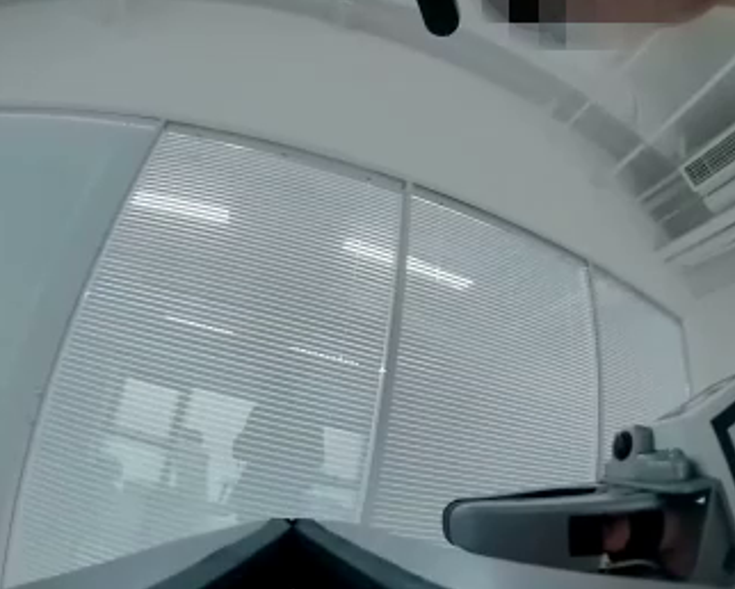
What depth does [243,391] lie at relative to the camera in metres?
0.988

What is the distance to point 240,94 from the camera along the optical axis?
4.774 feet

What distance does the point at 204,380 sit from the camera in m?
0.957

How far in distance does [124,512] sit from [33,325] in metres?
0.703

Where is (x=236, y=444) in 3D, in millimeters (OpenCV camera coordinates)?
(-386, 451, 916)

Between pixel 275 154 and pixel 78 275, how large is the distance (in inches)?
36.35

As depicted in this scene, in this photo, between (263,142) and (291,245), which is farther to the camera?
(263,142)

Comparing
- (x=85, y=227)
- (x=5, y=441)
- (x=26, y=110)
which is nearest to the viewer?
(x=5, y=441)

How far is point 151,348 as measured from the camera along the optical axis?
0.934m

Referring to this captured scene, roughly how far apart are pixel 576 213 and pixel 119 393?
240.6 cm

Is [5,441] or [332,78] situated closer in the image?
[5,441]

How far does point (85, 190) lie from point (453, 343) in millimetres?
1552

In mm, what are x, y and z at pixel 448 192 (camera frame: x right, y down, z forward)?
(377, -467, 1621)

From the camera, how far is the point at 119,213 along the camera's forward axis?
1.067 meters

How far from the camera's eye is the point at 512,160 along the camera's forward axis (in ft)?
6.309

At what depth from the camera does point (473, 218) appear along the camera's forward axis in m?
1.653

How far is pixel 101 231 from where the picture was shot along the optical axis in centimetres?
101.2

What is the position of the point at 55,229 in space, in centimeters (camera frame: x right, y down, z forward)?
(-111.6, -29.4, 94.9)

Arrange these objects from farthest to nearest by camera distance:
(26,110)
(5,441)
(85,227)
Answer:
(26,110) → (85,227) → (5,441)

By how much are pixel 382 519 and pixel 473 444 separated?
0.441 metres

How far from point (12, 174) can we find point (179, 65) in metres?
0.950

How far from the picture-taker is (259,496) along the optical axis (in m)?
0.877

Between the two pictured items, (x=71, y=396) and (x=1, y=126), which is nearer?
(x=71, y=396)
